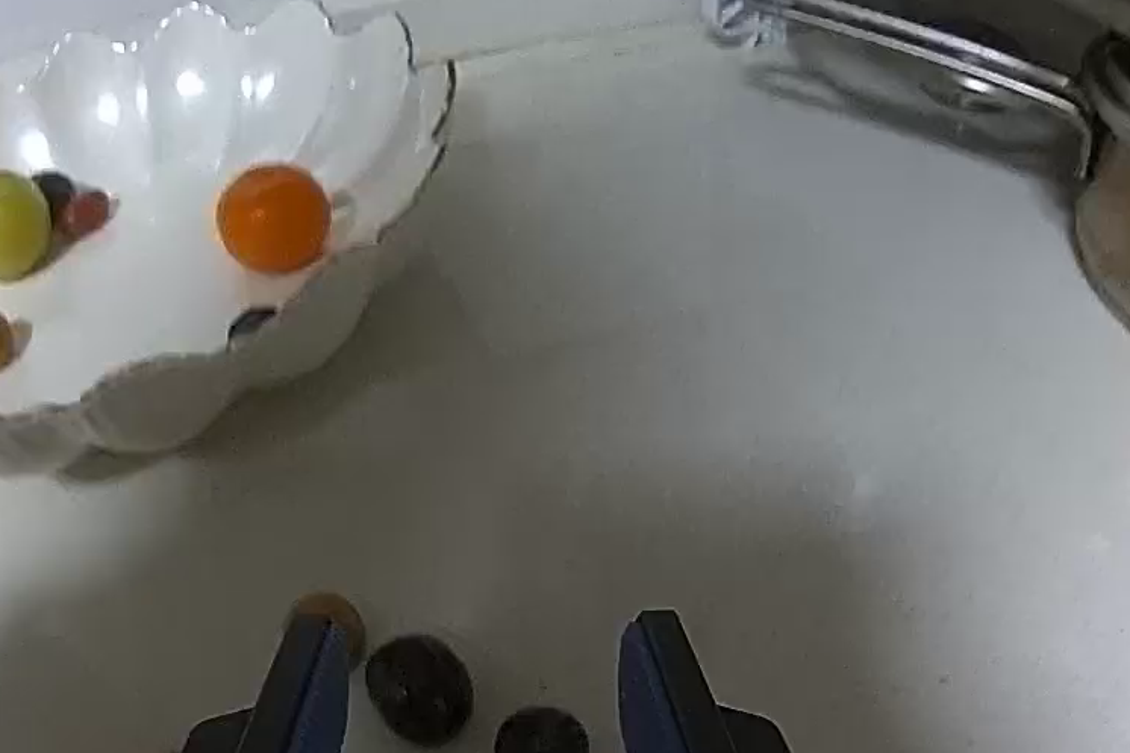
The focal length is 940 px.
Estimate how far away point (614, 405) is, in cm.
30.7
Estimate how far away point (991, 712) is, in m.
0.212
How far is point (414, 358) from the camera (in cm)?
33.1
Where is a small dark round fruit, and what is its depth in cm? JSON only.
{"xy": [421, 694], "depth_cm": 21.6}
